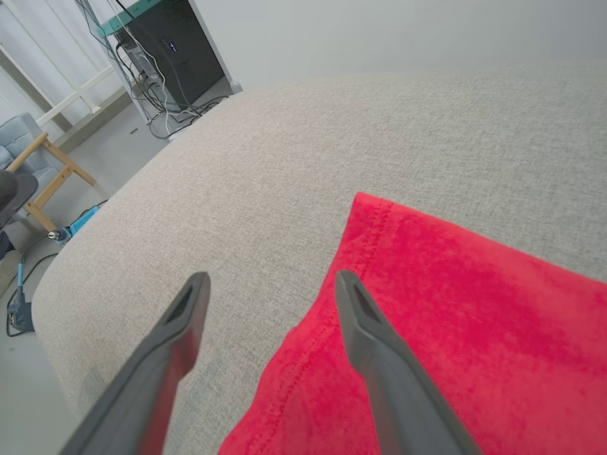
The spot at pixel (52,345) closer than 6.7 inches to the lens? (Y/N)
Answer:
N
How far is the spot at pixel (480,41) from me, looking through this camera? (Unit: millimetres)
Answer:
I'd estimate 524 millimetres.
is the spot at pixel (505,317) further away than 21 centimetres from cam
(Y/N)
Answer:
N
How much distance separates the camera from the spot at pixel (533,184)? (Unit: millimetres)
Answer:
193 millimetres or so.
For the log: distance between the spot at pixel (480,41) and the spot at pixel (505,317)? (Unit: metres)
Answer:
They're about 0.559 metres apart.
